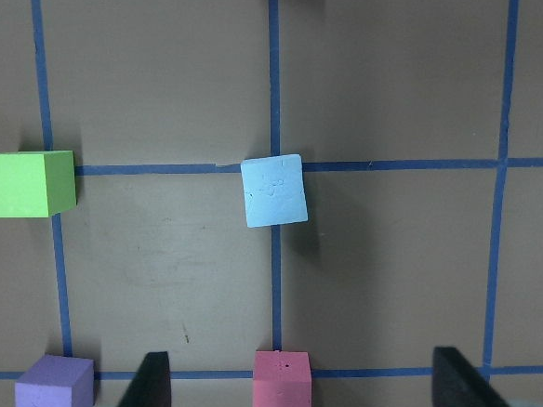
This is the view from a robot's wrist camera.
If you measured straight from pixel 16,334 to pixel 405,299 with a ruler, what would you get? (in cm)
43.9 cm

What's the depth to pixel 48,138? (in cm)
44.7 cm

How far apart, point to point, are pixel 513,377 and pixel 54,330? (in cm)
52.5 cm

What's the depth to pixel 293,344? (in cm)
48.6 cm

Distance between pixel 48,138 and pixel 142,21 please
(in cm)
15.5 cm

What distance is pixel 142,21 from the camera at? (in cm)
43.0 cm

